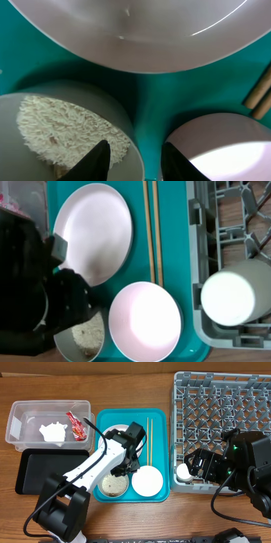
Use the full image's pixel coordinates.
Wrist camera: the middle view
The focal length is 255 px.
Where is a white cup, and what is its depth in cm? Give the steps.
Position in the image: (236, 294)
Opposite edges: (229, 267), (252, 321)
Span in the image = sqrt((252 - 229)^2 + (321 - 267)^2) = 59 px
True span ≈ 5.9 cm
Distance from the camera = focal length * true span / span in the image = 255 * 5.9 / 59 = 25.5 cm
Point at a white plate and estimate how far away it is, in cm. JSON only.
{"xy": [92, 231], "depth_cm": 47.4}
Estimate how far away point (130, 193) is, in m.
0.44
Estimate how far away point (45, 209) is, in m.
0.54
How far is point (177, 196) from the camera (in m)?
0.40
